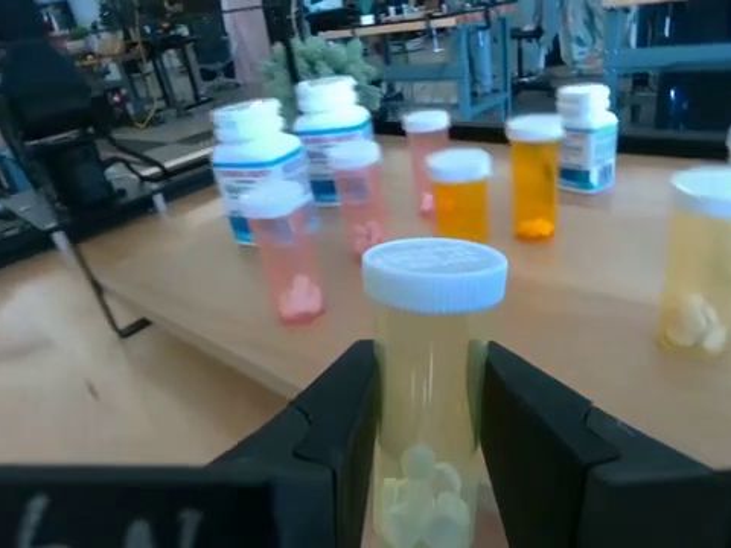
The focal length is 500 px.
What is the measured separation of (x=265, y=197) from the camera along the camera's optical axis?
0.205 m

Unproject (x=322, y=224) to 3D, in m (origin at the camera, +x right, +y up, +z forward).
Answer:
(-0.028, 0.033, 0.324)

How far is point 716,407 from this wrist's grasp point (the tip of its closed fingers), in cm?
10.7

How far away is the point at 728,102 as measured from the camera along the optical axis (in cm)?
274.0

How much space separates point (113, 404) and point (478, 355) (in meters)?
0.253

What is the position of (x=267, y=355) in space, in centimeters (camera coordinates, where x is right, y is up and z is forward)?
(-4.2, -3.5, 21.3)

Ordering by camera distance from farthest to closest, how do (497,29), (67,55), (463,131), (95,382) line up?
(497,29), (463,131), (67,55), (95,382)

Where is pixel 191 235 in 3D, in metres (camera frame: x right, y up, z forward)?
(-0.123, 0.028, 0.349)

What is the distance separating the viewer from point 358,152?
0.800ft

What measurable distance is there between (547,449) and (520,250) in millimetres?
197

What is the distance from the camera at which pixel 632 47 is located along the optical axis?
10.973 feet

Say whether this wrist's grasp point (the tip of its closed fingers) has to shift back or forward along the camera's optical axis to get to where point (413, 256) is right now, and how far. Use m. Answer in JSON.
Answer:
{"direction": "back", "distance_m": 0.021}

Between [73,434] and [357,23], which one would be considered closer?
[73,434]

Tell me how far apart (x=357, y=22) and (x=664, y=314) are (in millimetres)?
5143

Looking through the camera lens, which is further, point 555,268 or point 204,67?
point 204,67

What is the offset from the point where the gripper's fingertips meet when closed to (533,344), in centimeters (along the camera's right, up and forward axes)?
(5.1, -1.0, 8.0)

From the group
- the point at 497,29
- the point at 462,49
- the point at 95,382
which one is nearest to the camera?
the point at 95,382

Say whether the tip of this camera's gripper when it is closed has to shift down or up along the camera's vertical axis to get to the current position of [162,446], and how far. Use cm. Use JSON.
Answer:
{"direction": "down", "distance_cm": 6.6}

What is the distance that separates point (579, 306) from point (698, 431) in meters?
0.070

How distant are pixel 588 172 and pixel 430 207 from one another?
7.09 inches

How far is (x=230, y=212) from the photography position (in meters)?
0.305

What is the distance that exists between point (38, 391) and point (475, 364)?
307 millimetres

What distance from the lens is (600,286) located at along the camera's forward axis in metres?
0.213

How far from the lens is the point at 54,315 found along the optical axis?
38.5 centimetres

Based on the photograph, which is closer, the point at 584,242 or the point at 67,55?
the point at 584,242

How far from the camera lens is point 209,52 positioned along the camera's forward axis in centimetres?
449.6

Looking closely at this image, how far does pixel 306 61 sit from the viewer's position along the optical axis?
0.559m
